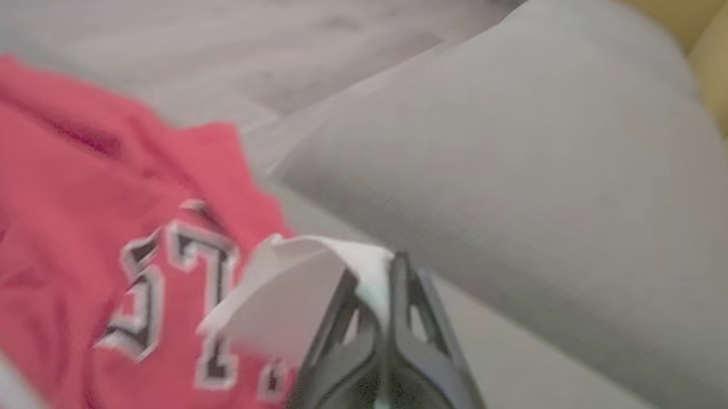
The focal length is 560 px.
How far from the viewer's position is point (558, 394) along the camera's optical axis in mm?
308

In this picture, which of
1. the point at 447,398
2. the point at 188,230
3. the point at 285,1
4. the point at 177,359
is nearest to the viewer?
the point at 447,398

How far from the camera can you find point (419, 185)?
0.516 m

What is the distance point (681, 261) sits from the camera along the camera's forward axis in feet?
1.779

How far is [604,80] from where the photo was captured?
993 mm

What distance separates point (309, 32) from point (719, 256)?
1.435 m

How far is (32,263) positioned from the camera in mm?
210

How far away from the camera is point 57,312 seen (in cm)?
18.9

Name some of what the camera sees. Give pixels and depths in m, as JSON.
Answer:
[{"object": "garment", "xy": [25, 227], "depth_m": 0.225}]

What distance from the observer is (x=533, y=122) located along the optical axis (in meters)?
0.689

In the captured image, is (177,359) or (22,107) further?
(22,107)

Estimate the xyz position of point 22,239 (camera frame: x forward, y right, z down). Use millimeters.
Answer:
(220, -133, 14)

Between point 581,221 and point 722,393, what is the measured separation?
0.188 meters

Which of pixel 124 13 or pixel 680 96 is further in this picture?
pixel 124 13

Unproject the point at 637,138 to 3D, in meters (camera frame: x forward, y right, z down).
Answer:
(0.790, 0.388, -0.094)

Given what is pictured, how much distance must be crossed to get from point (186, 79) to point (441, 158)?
0.878 meters

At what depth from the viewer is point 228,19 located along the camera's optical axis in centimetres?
160.8

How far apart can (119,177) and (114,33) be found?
1.196 metres
